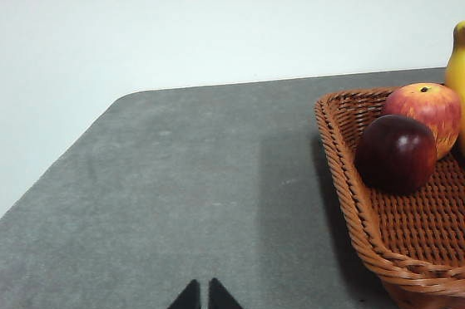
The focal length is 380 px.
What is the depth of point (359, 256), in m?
0.212
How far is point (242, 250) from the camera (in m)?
0.312
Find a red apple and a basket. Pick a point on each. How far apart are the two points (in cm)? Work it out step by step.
Red apple: pixel (395, 159), depth ≈ 31.0 cm
Basket: pixel (407, 237), depth ≈ 28.8 cm
Offset in the image plane ≈ 6.1 cm
Depth offset = 31.0 - 28.8 = 2.2 cm
Total distance = √(offset in the image plane² + depth offset²) = √(6.1² + 2.2²) = 6.5 cm
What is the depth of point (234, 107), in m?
0.611
